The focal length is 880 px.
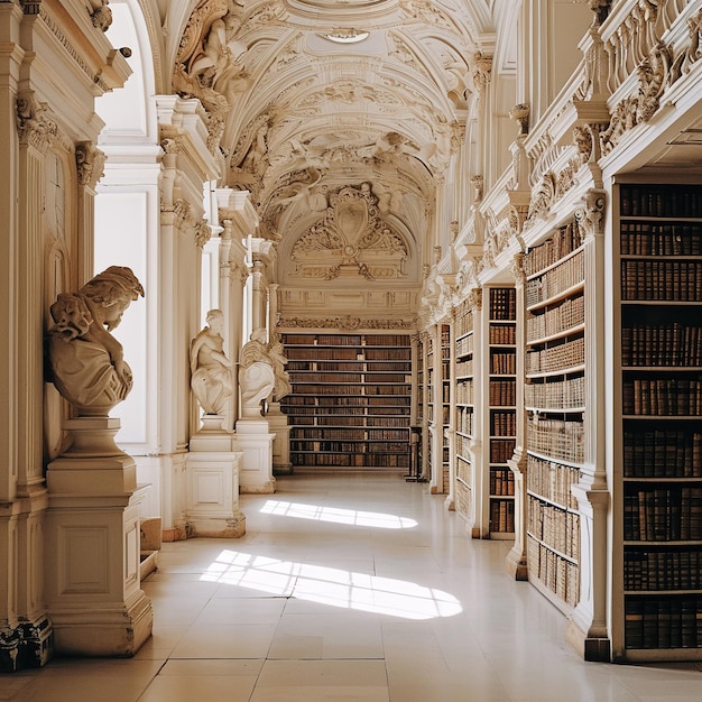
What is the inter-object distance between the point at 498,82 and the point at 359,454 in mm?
12204

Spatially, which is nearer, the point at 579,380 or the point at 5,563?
the point at 5,563

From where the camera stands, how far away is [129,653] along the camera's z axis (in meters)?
5.54

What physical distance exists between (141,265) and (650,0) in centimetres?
668

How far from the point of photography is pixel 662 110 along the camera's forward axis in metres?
4.64

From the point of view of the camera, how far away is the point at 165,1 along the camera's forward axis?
1046 cm

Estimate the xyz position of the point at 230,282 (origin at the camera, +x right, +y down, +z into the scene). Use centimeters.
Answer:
(-206, -118, 1503)

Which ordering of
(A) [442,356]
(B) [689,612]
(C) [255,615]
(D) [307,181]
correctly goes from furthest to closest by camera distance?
(D) [307,181] → (A) [442,356] → (C) [255,615] → (B) [689,612]

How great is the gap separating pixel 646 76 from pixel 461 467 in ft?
27.0

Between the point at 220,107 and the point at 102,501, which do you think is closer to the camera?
the point at 102,501

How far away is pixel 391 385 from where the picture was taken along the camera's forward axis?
21.8 meters

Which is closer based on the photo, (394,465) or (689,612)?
(689,612)

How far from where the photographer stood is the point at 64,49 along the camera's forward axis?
5711mm

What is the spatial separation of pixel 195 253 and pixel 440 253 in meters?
6.46

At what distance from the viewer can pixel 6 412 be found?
17.0ft

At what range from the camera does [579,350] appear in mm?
6508

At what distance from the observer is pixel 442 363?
15828 millimetres

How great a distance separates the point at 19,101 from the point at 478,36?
24.9 feet

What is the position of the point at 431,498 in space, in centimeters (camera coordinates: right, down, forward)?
(136, 249, 1491)

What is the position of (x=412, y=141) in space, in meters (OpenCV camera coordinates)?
(1.29, -4.41, 18.58)

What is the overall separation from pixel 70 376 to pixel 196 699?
2.10 metres

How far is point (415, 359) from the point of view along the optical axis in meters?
21.7

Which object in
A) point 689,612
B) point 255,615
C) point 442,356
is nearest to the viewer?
point 689,612
